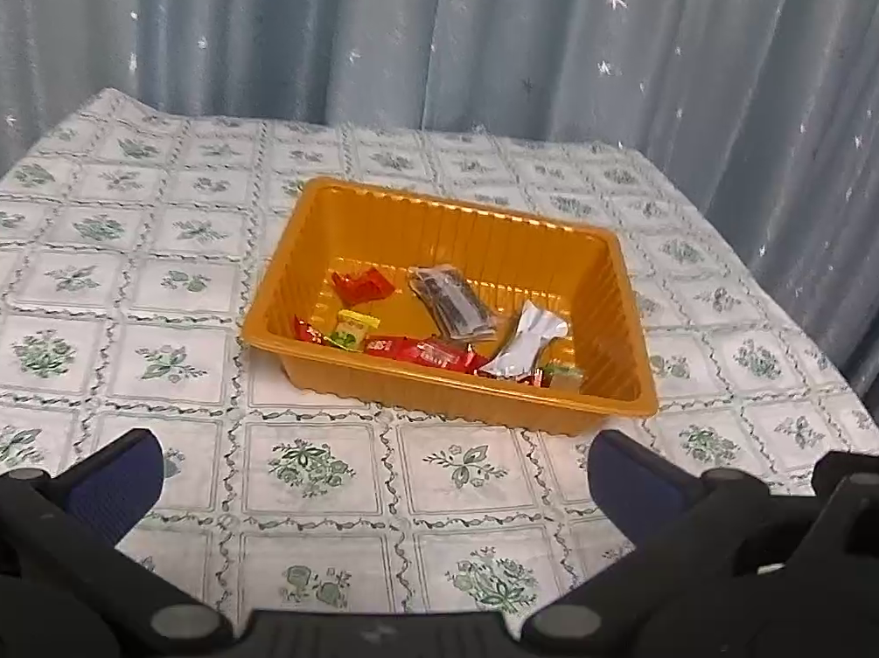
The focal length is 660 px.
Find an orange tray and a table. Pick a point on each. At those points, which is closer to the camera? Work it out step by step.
Orange tray: pixel (486, 227), depth ≈ 55.3 cm
Table: pixel (88, 336), depth ≈ 46.3 cm
Compare the depths: 46.3 < 55.3
Answer: table
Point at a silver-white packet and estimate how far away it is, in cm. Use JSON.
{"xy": [530, 341], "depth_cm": 48.9}
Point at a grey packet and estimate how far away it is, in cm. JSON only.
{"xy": [451, 301], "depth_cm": 51.4}
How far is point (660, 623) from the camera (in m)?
0.056
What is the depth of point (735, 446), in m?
0.448
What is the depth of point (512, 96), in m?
0.910
